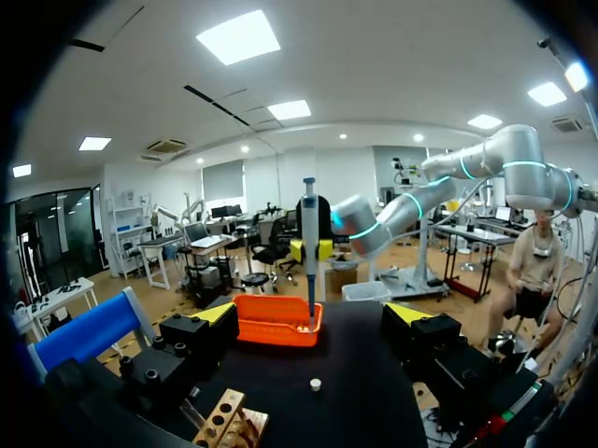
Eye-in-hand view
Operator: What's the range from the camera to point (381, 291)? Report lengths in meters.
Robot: Depth: 1.743 meters.
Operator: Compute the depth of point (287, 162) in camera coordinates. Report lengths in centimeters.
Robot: It's about 508.0 centimeters away.
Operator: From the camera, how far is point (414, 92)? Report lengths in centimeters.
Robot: Looks like 195.0 centimeters.
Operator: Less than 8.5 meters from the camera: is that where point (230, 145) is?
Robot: yes
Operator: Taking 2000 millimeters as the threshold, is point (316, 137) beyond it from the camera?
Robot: yes
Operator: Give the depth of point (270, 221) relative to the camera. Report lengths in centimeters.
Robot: Somewhere near 391.0 centimeters.
